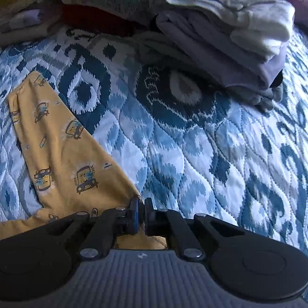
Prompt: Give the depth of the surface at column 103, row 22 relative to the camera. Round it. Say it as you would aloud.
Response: Twenty-eight centimetres

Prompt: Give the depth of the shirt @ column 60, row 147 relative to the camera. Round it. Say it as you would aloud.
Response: Twenty-one centimetres

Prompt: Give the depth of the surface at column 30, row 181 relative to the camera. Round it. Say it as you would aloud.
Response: Twenty centimetres

